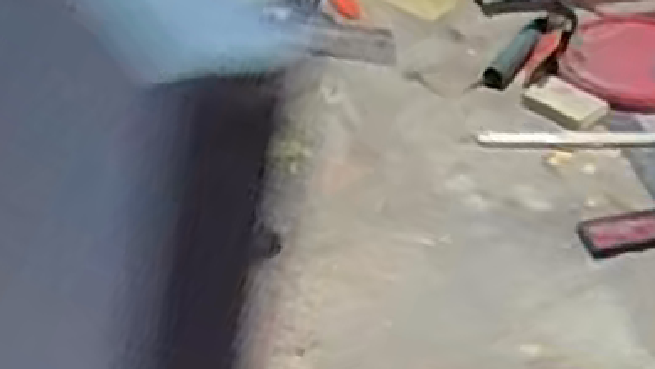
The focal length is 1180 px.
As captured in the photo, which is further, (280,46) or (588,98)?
(280,46)

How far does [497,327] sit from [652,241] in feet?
0.605

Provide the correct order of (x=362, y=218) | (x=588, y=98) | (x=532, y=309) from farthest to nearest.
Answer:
(x=588, y=98) → (x=362, y=218) → (x=532, y=309)

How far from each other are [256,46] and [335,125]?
19.0cm

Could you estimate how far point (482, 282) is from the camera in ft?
3.453

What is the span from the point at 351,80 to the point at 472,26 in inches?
7.48

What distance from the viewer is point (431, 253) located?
1.082 meters

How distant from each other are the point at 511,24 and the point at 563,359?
0.528 m

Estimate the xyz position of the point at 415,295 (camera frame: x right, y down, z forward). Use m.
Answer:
(0.077, 0.097, 1.041)

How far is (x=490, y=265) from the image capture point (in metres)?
1.066

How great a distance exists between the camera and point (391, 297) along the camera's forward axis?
1042 millimetres

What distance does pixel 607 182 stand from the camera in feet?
3.737

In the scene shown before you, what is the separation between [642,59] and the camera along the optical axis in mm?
1317

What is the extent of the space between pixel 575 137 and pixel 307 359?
40.3 cm

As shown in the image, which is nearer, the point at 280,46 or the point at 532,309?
the point at 532,309

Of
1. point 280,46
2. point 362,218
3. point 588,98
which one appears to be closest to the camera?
point 362,218

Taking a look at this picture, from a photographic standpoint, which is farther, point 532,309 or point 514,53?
point 514,53

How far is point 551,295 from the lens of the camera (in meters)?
1.032

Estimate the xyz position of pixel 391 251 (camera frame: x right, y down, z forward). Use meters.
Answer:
(0.059, 0.062, 1.086)

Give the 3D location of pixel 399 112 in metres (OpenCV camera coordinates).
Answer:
(0.078, -0.078, 1.274)

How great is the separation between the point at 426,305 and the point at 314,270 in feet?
0.363

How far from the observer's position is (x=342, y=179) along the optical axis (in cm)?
118.7

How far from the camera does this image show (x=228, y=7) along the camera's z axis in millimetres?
1397
